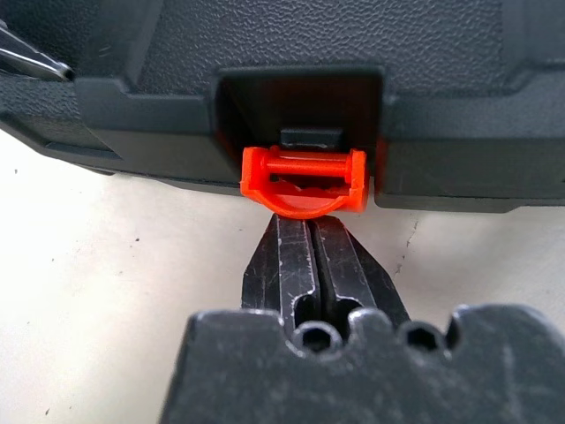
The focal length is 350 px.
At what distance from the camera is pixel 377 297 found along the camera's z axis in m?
0.063

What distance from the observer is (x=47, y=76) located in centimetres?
8.1

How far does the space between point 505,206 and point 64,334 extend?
15.7cm

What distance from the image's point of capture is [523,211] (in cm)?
9.7

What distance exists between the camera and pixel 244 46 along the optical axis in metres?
0.068

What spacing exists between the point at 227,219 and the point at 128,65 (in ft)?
0.205

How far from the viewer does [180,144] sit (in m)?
0.077

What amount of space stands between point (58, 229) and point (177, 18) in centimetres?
11.6

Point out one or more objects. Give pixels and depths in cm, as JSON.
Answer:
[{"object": "orange latch", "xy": [305, 180], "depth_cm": 8.2}]

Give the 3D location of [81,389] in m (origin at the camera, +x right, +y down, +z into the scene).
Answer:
(-0.074, 0.067, 0.126)

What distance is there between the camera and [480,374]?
4.1 centimetres

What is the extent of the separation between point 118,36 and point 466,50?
71 millimetres

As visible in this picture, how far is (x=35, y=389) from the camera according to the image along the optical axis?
13.0 centimetres

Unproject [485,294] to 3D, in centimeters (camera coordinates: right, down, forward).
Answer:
(5.7, 2.4, 9.4)

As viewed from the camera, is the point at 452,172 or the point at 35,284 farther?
the point at 35,284

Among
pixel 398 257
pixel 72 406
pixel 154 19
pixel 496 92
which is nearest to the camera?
pixel 496 92

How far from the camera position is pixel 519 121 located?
2.16 inches

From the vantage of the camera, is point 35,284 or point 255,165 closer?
point 255,165
